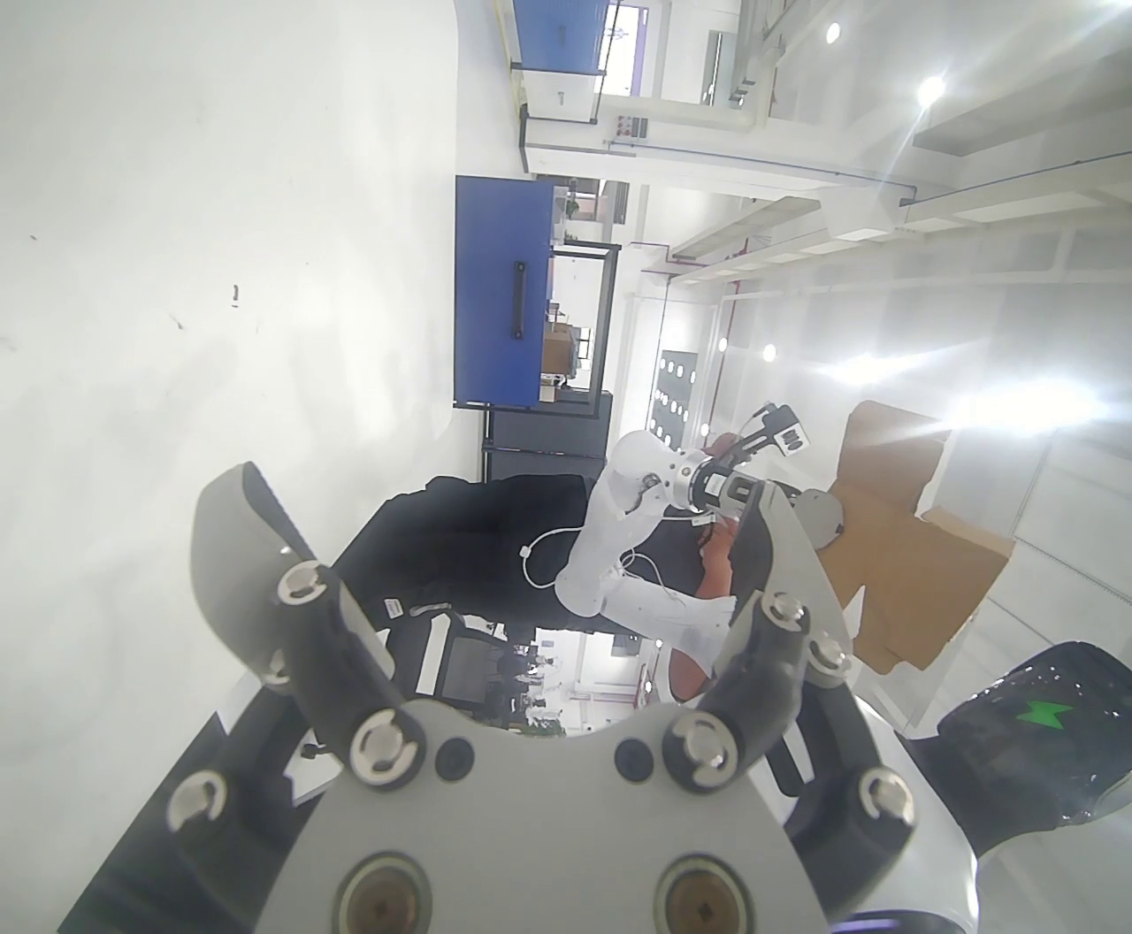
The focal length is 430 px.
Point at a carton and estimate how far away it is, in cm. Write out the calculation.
Location: (921, 568)
Edges: (844, 438), (954, 635)
Size in pixels = sqrt((954 - 844)^2 + (635 - 438)^2) = 226 px
Real size: about 19.1 cm
Depth = focal length * real size / size in pixels = 430 * 19.1 / 226 = 36.3 cm
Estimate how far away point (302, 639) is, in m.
0.07
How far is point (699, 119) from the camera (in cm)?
494.2
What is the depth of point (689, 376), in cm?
723.2
